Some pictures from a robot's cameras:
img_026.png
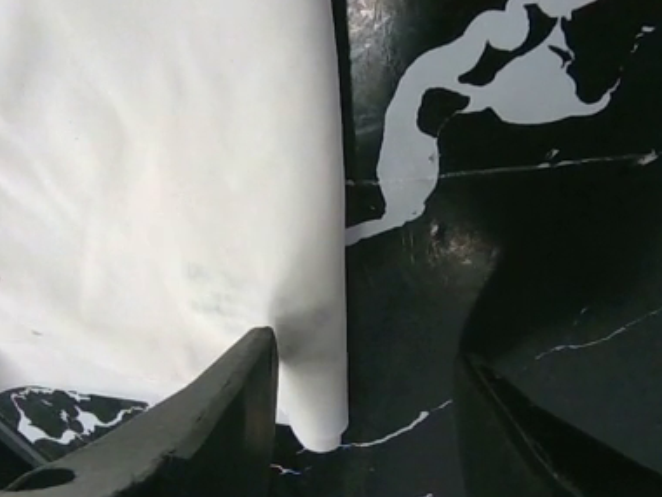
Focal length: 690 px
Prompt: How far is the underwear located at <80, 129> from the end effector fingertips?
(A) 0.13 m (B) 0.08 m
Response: B

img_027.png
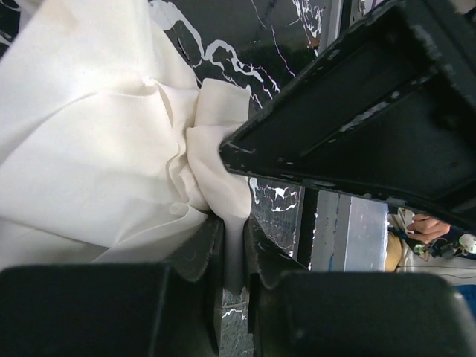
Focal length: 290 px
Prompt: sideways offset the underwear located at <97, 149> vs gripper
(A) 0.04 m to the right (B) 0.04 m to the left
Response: B

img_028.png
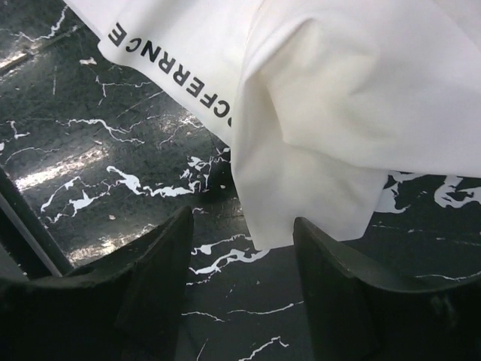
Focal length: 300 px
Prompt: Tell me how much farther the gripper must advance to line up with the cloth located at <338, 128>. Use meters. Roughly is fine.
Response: 0.01 m

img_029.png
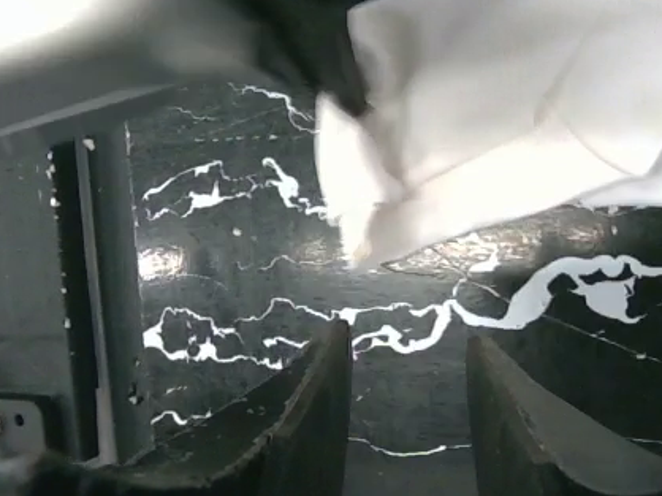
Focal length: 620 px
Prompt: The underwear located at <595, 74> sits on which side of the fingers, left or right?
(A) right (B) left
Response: A

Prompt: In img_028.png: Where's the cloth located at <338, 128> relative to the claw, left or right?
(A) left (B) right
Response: B

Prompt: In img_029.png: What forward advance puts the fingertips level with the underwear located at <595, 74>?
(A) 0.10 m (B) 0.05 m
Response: A

